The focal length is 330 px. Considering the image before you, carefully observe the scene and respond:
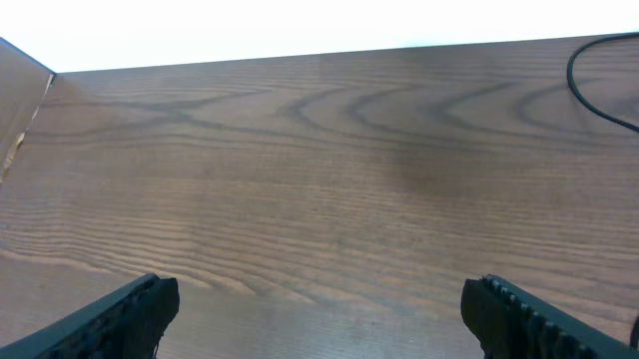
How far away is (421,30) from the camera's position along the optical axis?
427 millimetres

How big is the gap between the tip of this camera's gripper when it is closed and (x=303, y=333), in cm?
30.0

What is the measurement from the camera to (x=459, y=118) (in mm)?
403

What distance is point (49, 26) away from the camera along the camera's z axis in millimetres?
512

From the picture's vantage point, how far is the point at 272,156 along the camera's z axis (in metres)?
0.449

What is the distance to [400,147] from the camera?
0.409m

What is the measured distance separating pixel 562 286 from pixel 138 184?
1.813 ft

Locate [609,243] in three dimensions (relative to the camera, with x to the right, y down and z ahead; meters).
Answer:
(0.287, 0.064, 0.320)

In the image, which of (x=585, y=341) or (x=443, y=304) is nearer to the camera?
(x=585, y=341)

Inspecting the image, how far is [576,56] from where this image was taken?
0.393m

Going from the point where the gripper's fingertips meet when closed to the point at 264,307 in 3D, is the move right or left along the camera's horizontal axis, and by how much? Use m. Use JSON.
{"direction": "left", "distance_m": 0.067}

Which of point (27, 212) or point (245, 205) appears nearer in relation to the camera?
point (245, 205)

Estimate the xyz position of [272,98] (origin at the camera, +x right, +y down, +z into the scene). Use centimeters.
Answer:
(-7.4, -12.2, 48.4)

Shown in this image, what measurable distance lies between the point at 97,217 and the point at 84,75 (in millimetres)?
307

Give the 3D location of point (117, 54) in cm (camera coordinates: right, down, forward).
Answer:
(-35.6, -21.8, 55.8)

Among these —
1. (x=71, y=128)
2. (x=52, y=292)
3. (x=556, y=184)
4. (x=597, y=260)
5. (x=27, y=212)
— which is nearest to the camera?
(x=597, y=260)

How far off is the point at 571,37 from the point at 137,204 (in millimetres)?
630

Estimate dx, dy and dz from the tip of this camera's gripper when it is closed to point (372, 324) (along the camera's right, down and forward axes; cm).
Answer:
(5.6, 12.2, 25.2)

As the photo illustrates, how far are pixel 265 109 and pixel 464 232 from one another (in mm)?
317

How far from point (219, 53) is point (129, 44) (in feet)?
0.498

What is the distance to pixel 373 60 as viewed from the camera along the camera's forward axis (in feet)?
1.521

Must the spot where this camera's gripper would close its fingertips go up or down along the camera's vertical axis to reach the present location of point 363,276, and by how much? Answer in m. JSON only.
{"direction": "down", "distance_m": 0.076}

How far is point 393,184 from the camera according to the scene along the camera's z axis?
1.293ft

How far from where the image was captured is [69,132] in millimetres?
566

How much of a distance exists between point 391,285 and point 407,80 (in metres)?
0.268

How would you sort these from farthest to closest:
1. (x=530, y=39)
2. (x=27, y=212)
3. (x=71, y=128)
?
(x=71, y=128)
(x=27, y=212)
(x=530, y=39)

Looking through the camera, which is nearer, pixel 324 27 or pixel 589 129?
pixel 589 129
